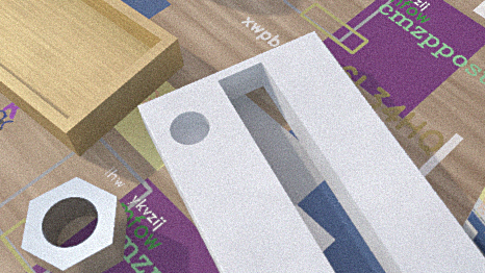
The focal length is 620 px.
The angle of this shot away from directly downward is 33°.
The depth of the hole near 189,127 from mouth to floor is 10 mm.
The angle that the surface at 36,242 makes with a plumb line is 90°.
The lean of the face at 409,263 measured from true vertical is 90°.
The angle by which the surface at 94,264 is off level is 90°.
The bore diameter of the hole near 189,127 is 19 mm.
